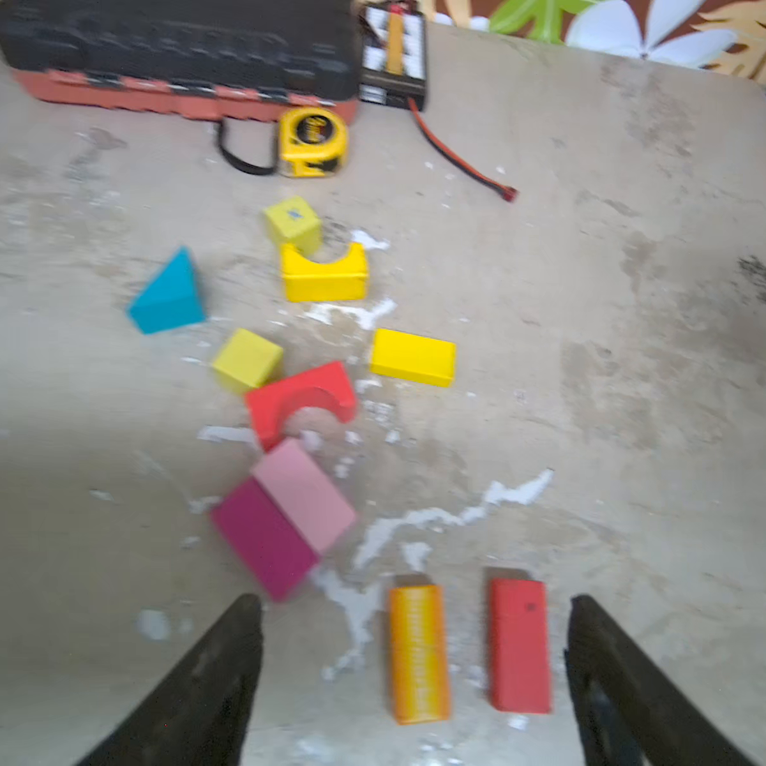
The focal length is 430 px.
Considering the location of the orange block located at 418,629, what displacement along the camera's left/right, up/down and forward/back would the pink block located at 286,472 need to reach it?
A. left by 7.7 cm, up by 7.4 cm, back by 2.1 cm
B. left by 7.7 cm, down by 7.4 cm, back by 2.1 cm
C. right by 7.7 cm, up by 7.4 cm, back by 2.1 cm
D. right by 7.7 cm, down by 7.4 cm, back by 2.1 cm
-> D.
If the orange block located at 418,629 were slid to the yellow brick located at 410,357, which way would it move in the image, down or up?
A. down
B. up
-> B.
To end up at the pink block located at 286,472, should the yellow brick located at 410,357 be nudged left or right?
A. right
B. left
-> B.
